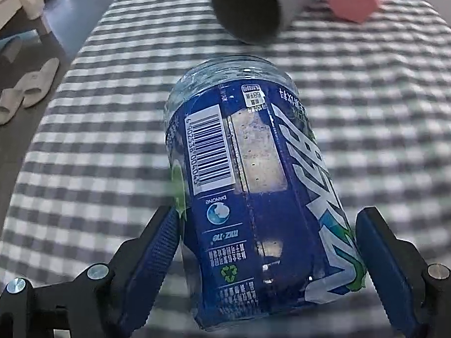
**Question:** Locate the checked tablecloth and estimate the distance from the camera (mm).
**Answer:** (427,116), 192 millimetres

**Question:** Can you see the blue label? Yes or no?
**Answer:** Yes.

**Question:** Give a pixel on a grey cup, and its distance along the optical axis in mm.
**Answer:** (264,0), 271 millimetres

